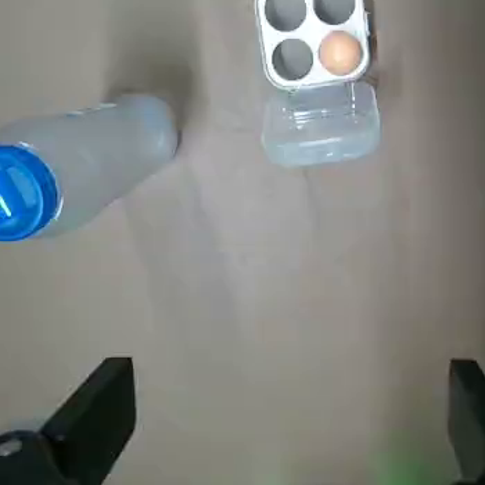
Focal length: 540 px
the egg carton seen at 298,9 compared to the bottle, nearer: bottle
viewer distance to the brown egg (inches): 19
